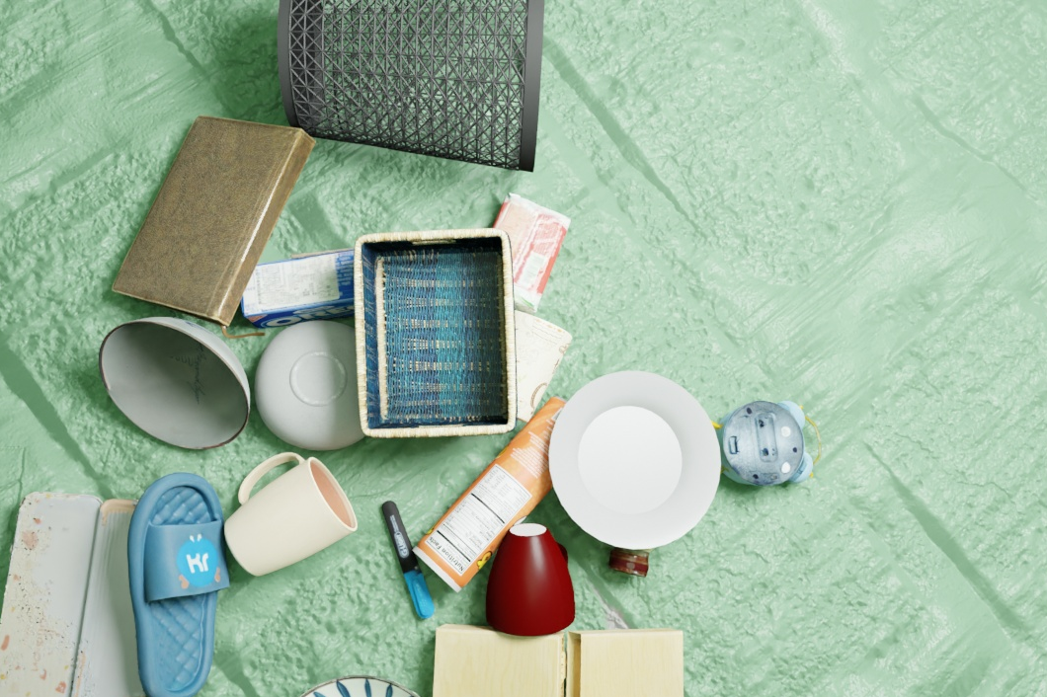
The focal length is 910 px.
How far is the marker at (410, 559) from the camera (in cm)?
90.9
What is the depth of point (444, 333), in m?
0.815
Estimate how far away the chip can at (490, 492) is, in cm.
90.8
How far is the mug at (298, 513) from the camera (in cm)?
87.7
